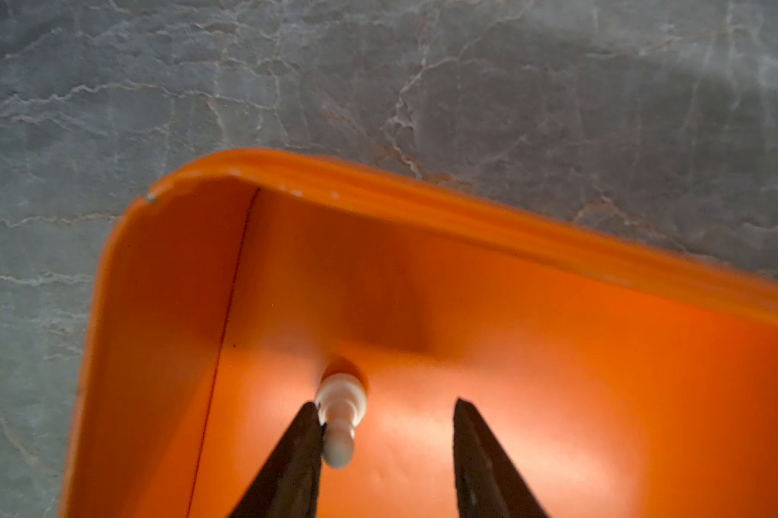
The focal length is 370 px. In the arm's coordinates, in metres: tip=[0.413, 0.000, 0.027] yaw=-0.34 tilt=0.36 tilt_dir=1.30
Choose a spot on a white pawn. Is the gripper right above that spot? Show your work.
White pawn: at (339, 420)
Going straight down, the gripper lands at: (387, 379)
Offset right in the picture ≈ -0.012 m
Offset up in the picture ≈ -0.002 m
Picture right, in the arm's axes = (cos(yaw), sin(yaw)) = (cos(-0.34), sin(-0.34)) = (0.943, -0.333)
Picture up, in the arm's axes = (-sin(yaw), cos(yaw)) = (0.333, 0.943)
Move = offset right * picture right + offset up * picture up = -0.012 * (0.943, -0.333) + (-0.002) * (0.333, 0.943) = (-0.012, 0.002) m
New position = tip + move = (0.413, 0.000) + (-0.012, 0.002) = (0.401, 0.002) m
Length of the move = sqrt((-0.012)^2 + 0.002^2) = 0.012 m
Lined up (within 0.02 m)? 0.012 < 0.02, so yes
